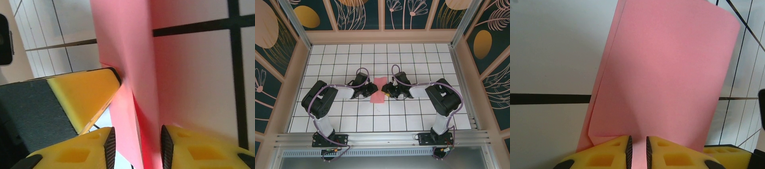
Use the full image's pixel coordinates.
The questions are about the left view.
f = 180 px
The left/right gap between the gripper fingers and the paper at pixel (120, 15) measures 0.4in left.
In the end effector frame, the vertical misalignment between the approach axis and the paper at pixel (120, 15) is 2.0in up.
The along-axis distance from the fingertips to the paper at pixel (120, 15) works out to 1.7in.
